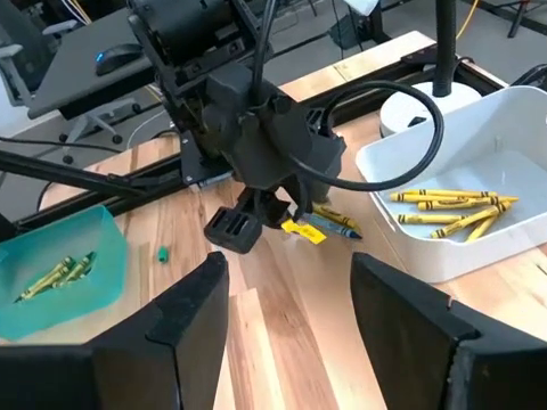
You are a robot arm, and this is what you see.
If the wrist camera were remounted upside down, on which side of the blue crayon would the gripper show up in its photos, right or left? Right.
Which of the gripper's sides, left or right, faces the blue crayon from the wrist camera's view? Right.
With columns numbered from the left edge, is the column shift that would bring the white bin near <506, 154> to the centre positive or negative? Negative.
